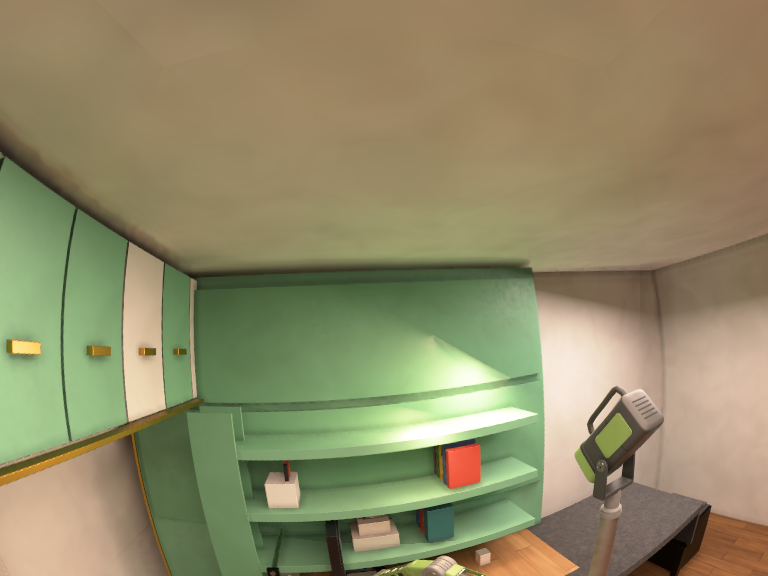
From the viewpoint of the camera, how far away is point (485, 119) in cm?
63.2

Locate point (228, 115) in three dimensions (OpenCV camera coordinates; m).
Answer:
(-0.315, -0.349, 0.545)

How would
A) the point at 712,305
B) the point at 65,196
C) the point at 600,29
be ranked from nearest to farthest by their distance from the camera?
the point at 600,29 → the point at 65,196 → the point at 712,305

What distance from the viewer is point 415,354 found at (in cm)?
179.0

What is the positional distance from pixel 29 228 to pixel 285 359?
4.492 feet

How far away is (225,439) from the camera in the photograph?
1258 mm

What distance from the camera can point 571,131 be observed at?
64.9 cm

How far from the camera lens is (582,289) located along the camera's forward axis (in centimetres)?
253.0

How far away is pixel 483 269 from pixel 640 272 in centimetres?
224.6

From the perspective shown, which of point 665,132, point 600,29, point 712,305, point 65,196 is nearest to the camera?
point 600,29

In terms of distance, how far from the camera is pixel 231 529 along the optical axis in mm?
1164

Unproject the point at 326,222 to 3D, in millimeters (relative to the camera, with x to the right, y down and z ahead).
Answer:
(-215, -245, 1193)

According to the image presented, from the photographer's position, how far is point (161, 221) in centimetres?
97.5

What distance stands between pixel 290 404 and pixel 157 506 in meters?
1.159

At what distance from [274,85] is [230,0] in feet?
0.660

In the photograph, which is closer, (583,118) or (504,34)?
(504,34)

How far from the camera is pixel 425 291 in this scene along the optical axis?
1866mm

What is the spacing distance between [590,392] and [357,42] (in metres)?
3.001

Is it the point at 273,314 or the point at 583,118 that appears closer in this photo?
the point at 583,118

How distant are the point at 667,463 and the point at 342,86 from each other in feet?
14.444

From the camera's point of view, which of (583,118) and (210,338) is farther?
(210,338)

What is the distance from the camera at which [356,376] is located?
1.711 metres

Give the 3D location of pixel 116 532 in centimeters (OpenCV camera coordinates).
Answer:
(-158.1, 144.5, 106.1)
